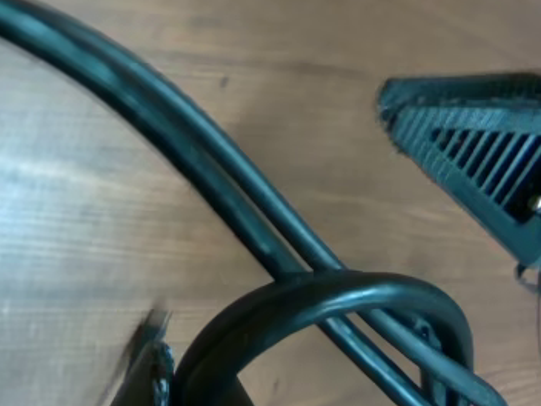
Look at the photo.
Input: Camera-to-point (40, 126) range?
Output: I'd estimate 0.277m.
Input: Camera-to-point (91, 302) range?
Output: I'd estimate 0.289m.
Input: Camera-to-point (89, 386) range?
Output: I'd estimate 0.285m.
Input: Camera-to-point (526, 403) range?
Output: I'd estimate 0.608m.
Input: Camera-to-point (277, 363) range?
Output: I'd estimate 0.380m.
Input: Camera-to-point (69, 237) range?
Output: I'd estimate 0.284m.
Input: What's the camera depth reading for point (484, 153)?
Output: Roughly 0.202m from the viewpoint.
